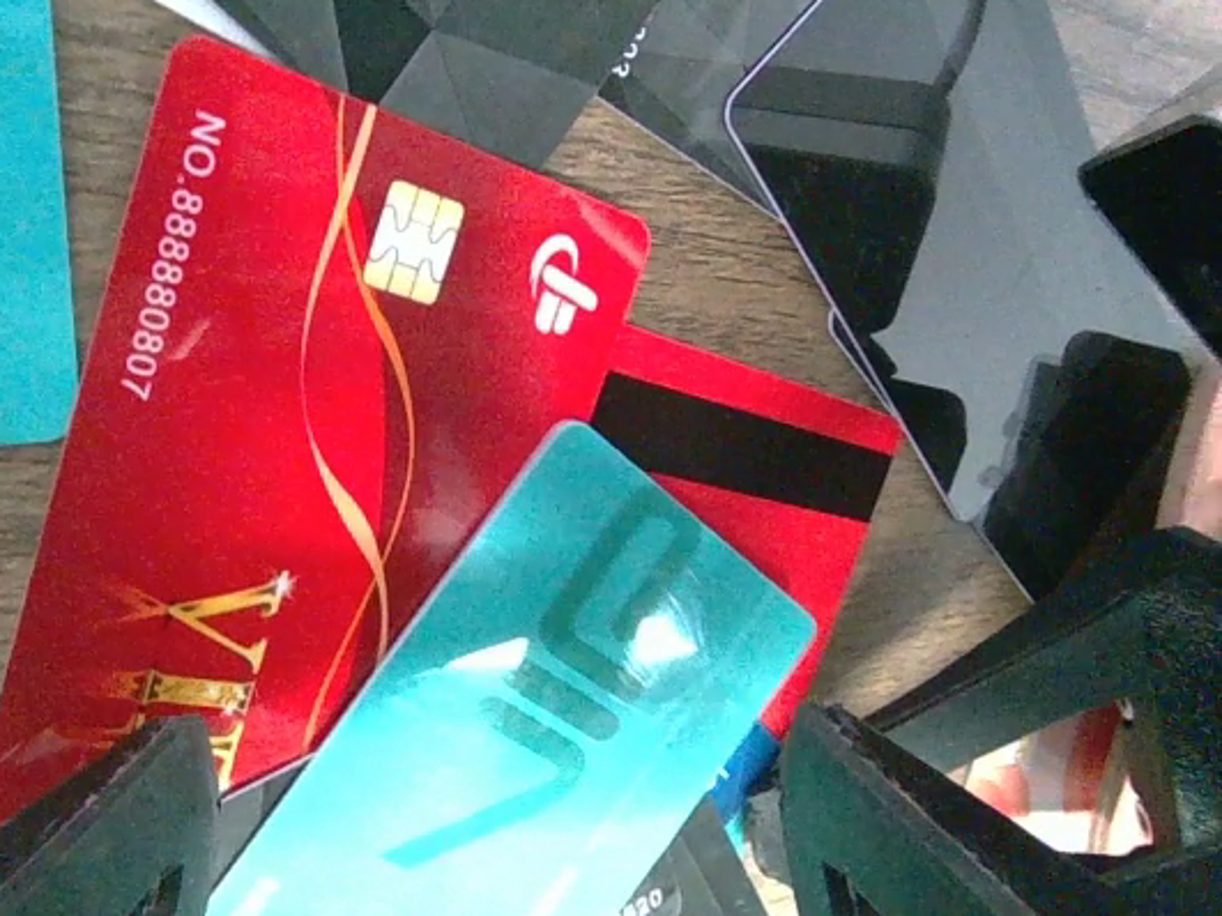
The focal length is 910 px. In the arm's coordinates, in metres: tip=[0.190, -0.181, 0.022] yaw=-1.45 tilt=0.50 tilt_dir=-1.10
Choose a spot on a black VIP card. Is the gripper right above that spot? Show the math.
Black VIP card: pixel (468, 3)
Going straight down, the gripper lands at: (446, 702)
Error right in the image ≈ 0.005 m
Error up in the image ≈ 0.077 m
Image right, in the arm's axes = (cos(yaw), sin(yaw)) = (cos(-1.45), sin(-1.45)) = (0.121, -0.993)
Image up, in the arm's axes = (-sin(yaw), cos(yaw)) = (0.993, 0.121)
Move = error right × image right + error up × image up = 0.005 × (0.121, -0.993) + 0.077 × (0.993, 0.121) = (0.077, 0.004) m
New position = tip + move = (0.190, -0.181) + (0.077, 0.004) = (0.267, -0.177) m
Length of the move = √(0.077² + 0.004²) = 0.077 m
Lined up (within 0.02 m)? 0.077 ≥ 0.02, so no
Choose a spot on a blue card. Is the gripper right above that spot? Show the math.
Blue card: pixel (594, 654)
Going straight down, the gripper lands at: (446, 702)
Error right in the image ≈ 0.021 m
Error up in the image ≈ 0.001 m
Image right, in the arm's axes = (cos(yaw), sin(yaw)) = (cos(-1.45), sin(-1.45)) = (0.121, -0.993)
Image up, in the arm's axes = (-sin(yaw), cos(yaw)) = (0.993, 0.121)
Move = error right × image right + error up × image up = 0.021 × (0.121, -0.993) + 0.001 × (0.993, 0.121) = (0.004, -0.021) m
New position = tip + move = (0.190, -0.181) + (0.004, -0.021) = (0.194, -0.202) m
Length of the move = √(0.004² + (-0.021)²) = 0.021 m
Lined up (within 0.02 m)? 0.021 ≥ 0.02, so no
